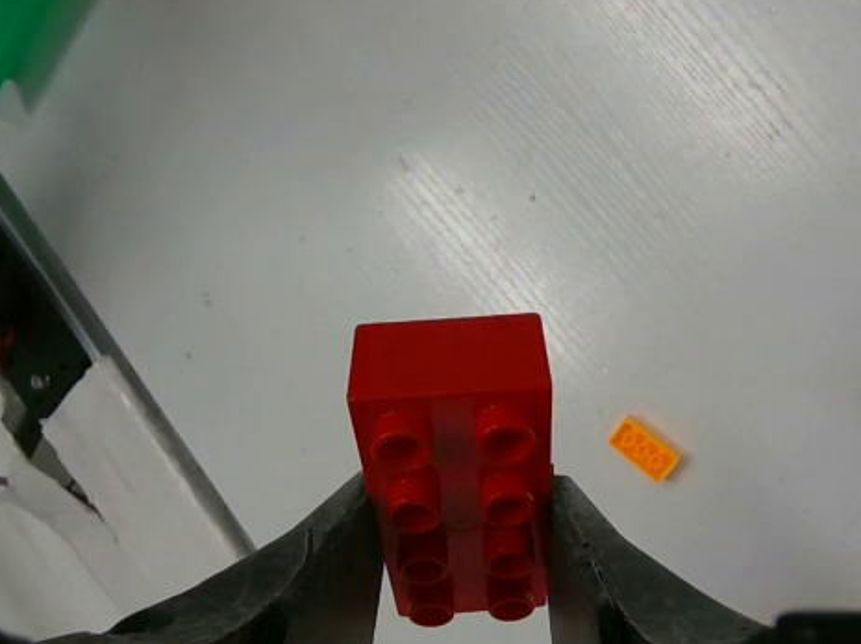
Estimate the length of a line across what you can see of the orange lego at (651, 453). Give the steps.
Actual size ≈ 3.1 cm
Edge pixels: (619, 427), (671, 469)
Size in the image = √((671 − 619)² + (469 − 427)²) = 67 px
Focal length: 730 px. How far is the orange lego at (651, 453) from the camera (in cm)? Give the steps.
Depth = focal length × actual size ÷ size in the image = 730 × 3.1 ÷ 67 = 33.8 cm
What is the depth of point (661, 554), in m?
0.359
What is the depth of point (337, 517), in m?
0.116
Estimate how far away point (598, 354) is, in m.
0.357
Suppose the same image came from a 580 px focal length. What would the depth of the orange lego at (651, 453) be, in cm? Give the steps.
Depth = focal length × actual size ÷ size in the image = 580 × 3.1 ÷ 67 = 26.8 cm
